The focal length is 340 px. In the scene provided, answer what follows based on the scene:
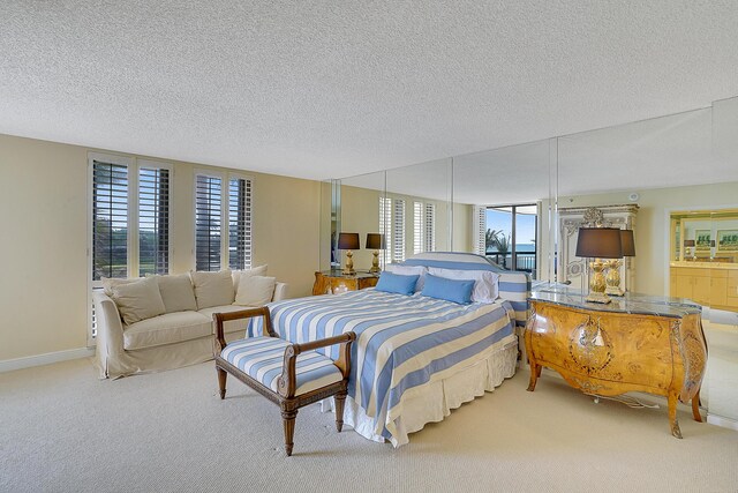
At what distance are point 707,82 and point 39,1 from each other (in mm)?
3828

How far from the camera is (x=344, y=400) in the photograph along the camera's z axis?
7.95 ft

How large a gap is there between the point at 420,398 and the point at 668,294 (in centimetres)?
251

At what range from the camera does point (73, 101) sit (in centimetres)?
266

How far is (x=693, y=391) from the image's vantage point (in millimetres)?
2439

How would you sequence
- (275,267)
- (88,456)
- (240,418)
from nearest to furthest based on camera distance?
(88,456) < (240,418) < (275,267)

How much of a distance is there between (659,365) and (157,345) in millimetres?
4371

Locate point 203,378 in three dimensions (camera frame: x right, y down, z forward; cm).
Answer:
(-163, 129, 336)

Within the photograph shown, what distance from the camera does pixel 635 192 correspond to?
3.28m

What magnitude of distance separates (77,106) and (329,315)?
2652mm

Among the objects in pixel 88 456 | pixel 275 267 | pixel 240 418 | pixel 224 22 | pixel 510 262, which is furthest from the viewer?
pixel 275 267

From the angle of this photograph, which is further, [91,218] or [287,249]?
[287,249]

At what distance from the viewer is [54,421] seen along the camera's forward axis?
8.21ft

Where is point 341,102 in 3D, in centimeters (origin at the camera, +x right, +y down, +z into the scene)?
(-21, -113, 267)

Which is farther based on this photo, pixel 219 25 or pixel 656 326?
pixel 656 326

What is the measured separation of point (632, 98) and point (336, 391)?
3025 mm

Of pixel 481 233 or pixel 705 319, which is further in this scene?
pixel 481 233

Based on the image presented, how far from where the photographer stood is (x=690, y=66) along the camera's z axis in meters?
2.06

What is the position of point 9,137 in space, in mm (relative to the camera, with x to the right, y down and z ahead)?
(-3702, -1117, 3518)

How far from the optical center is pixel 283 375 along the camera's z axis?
2.15m

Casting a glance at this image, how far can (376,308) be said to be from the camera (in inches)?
123

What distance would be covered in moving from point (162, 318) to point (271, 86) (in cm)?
280

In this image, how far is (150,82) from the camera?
92.4 inches
